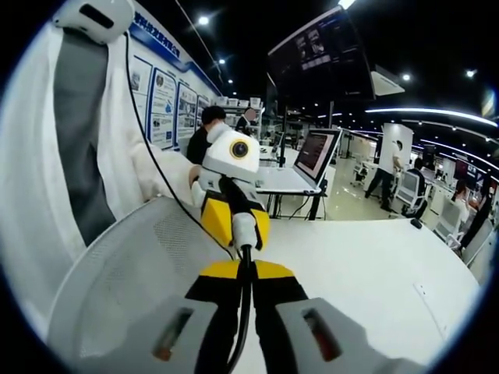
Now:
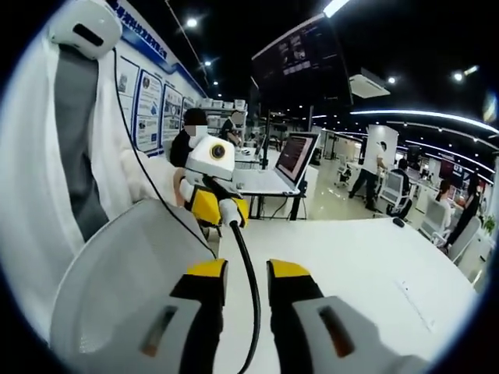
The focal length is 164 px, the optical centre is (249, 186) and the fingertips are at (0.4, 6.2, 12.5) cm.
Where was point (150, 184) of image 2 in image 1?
[163, 181]
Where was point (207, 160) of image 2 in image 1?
[227, 158]
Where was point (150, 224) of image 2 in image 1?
[162, 223]
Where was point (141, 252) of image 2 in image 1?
[152, 253]
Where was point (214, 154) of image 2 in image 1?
[235, 152]
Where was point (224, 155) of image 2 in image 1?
[246, 153]
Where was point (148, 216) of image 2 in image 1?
[161, 215]
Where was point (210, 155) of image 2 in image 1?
[231, 153]
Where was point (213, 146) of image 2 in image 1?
[234, 142]
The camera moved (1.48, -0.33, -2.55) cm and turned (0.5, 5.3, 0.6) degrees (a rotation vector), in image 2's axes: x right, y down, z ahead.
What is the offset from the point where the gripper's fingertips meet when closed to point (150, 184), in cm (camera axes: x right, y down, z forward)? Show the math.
In image 1: (163, 181)
Lens distortion: too large to triangulate
Depth ≈ 27.7 cm
Right of the camera ≈ -19.3 cm
Down from the camera ≈ -0.5 cm
From the fingertips = (right, down, depth) − fingertips = (-19.3, -0.5, 27.7) − (0.4, 6.2, 12.5) = (-19.7, -6.7, 15.2) cm
Between the fingers? no
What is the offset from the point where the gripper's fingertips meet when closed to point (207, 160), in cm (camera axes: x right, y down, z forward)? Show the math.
In image 1: (227, 158)
Lens distortion: small
With the camera's turn undone = (227, 158) rotated by (-0.5, -5.3, -0.6) degrees = (211, 159)
Shift in x = 211 − 207 = 4 px, too small to triangulate
Depth ≈ 25.0 cm
Right of the camera ≈ -6.5 cm
Down from the camera ≈ -4.2 cm
From the fingertips = (right, down, depth) − fingertips = (-6.5, -4.2, 25.0) − (0.4, 6.2, 12.5) = (-6.9, -10.4, 12.5) cm
Between the fingers? no
